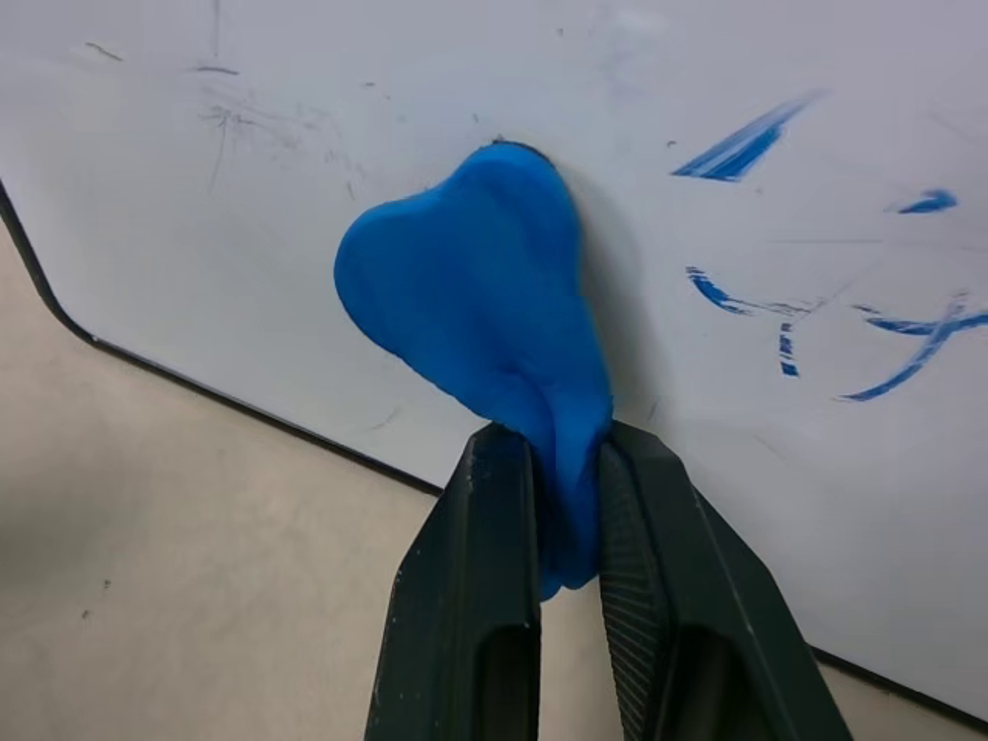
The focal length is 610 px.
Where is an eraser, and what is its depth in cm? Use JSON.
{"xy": [477, 332], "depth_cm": 8.7}
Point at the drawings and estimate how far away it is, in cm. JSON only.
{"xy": [803, 311], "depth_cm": 8.5}
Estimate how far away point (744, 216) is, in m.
0.08
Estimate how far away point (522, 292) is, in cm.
8.4
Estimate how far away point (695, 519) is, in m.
0.07
